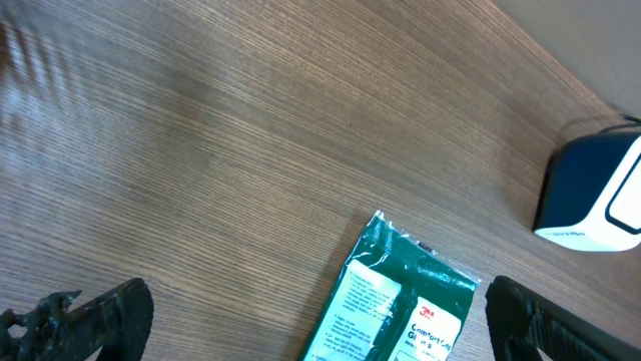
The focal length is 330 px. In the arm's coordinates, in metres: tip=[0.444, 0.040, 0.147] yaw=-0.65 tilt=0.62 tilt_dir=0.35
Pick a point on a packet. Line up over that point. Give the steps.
Packet: pixel (397, 306)
Where the gripper would land: (241, 237)
Gap right in the picture ≈ 0.129 m
Gap up in the picture ≈ -0.060 m
Picture right, in the arm's axes = (cos(yaw), sin(yaw)) = (cos(-0.65), sin(-0.65)) = (0.796, -0.605)
Picture up, in the arm's axes = (-sin(yaw), cos(yaw)) = (0.605, 0.796)
Move = gap right × picture right + gap up × picture up = 0.129 × (0.796, -0.605) + (-0.060) × (0.605, 0.796) = (0.066, -0.126) m
New position = tip + move = (0.444, 0.040) + (0.066, -0.126) = (0.510, -0.086) m
Length of the move = √(0.066² + (-0.126)²) = 0.142 m
Already lined up (within 0.02 m)? 0.142 ≥ 0.02, so no
